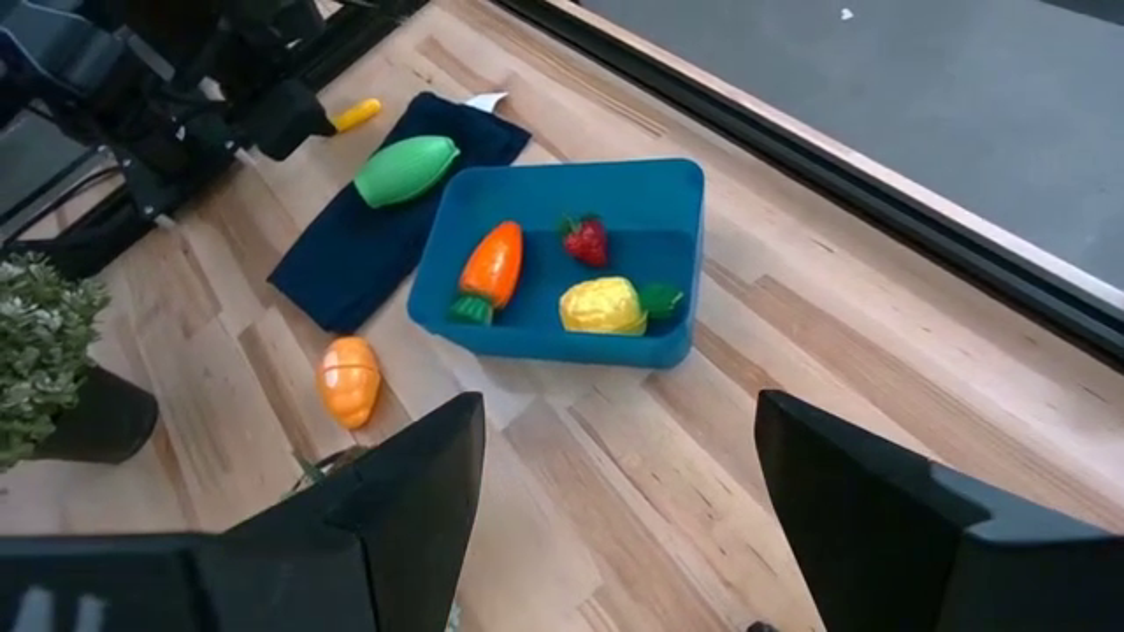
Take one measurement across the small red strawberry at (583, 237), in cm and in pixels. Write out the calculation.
Real size ≈ 3.2 cm
Endpoints: (583, 216), (583, 262)
Size in pixels = 262 − 216 = 46 px
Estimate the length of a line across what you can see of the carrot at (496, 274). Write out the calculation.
Real size ≈ 3.6 cm
Endpoints: (468, 265), (516, 281)
Size in pixels = √((516 − 468)² + (281 − 265)²) = 51 px
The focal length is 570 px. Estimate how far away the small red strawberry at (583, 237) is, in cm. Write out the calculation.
Distance = focal length × real size ÷ size in pixels = 570 × 3.2 ÷ 46 = 39.7 cm
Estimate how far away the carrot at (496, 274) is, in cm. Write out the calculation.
Distance = focal length × real size ÷ size in pixels = 570 × 3.6 ÷ 51 = 40.2 cm
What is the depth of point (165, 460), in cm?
46.4
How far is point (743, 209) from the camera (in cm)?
41.1
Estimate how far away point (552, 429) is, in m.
0.380
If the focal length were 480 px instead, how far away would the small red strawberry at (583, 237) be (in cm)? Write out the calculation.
Distance = focal length × real size ÷ size in pixels = 480 × 3.2 ÷ 46 = 33.4 cm
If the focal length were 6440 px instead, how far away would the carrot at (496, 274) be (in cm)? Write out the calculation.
Distance = focal length × real size ÷ size in pixels = 6440 × 3.6 ÷ 51 = 454.6 cm
